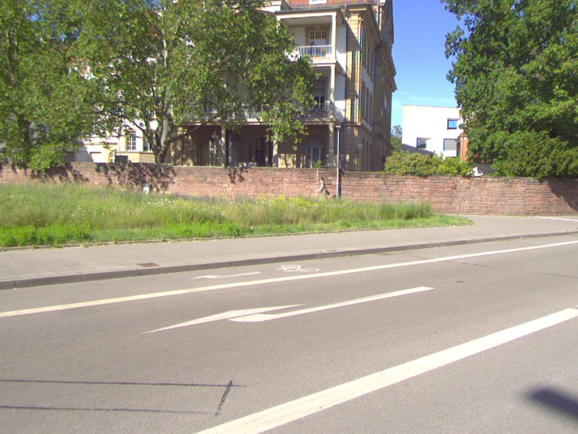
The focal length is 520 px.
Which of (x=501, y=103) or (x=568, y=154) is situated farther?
(x=501, y=103)

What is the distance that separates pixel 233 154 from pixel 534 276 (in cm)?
3473

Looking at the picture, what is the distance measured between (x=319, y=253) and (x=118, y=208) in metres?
6.28

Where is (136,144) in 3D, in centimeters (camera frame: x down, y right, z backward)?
(-919, -2007, -6809)

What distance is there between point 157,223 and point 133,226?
0.65m

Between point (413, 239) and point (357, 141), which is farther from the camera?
point (357, 141)

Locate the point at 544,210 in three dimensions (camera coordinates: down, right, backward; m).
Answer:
(-0.39, 15.90, -32.48)

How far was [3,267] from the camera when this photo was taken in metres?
8.80

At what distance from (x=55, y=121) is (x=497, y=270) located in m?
31.8

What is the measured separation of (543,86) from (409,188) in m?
11.8

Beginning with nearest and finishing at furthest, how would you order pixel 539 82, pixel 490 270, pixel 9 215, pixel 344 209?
1. pixel 490 270
2. pixel 9 215
3. pixel 344 209
4. pixel 539 82

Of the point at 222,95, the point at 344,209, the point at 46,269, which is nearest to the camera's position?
the point at 46,269

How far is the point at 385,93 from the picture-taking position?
2220 inches

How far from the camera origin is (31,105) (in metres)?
29.8

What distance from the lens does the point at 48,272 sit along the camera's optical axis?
8.54 metres

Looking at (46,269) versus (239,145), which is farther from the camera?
(239,145)

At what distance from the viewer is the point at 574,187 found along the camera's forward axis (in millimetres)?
33659

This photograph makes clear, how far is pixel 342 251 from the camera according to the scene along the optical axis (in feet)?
41.8

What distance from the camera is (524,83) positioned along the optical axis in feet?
109

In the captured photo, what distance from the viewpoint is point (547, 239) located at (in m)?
17.5

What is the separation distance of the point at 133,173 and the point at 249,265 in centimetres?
2454

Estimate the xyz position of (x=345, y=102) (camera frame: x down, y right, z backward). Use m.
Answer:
(-9.01, 4.55, -42.10)

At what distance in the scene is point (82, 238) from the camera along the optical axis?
1173 centimetres
